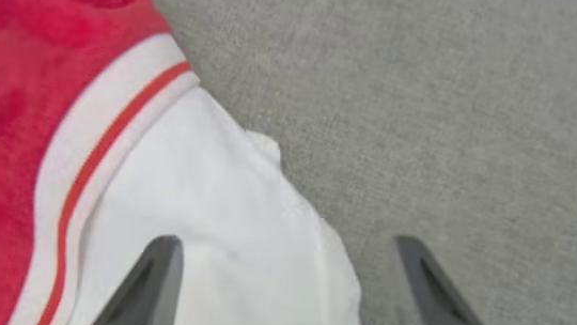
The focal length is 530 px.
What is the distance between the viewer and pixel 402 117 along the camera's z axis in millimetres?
206

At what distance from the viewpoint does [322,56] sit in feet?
0.68

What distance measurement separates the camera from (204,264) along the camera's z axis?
0.15m

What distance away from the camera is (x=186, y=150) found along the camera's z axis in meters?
0.15

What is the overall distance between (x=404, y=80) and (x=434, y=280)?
13.1 cm

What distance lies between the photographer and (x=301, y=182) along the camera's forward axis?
19.0cm

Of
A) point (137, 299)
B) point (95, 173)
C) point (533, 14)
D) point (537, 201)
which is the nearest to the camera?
point (137, 299)

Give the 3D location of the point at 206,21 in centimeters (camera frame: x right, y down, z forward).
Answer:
(-3.1, -5.3, 20.5)

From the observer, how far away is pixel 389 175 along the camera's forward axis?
197 mm

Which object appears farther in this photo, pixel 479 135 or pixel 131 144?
pixel 479 135

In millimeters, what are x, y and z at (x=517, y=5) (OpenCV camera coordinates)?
(99, -67, 234)

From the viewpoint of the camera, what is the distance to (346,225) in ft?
0.62

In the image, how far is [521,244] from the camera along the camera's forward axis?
19.7 cm

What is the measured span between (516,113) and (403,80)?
4.9cm

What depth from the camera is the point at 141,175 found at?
0.15 metres

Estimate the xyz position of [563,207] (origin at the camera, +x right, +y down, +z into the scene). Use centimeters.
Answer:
(10.9, 1.8, 20.5)

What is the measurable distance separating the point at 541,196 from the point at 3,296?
0.645ft

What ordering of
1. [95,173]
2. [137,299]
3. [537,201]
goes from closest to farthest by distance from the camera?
[137,299] < [95,173] < [537,201]

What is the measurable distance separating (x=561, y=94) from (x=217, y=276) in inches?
6.52

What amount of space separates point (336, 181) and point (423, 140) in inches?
1.55

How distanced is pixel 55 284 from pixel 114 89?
64 mm

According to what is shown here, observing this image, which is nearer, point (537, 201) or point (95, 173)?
point (95, 173)

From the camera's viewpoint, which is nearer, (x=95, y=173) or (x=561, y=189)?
(x=95, y=173)
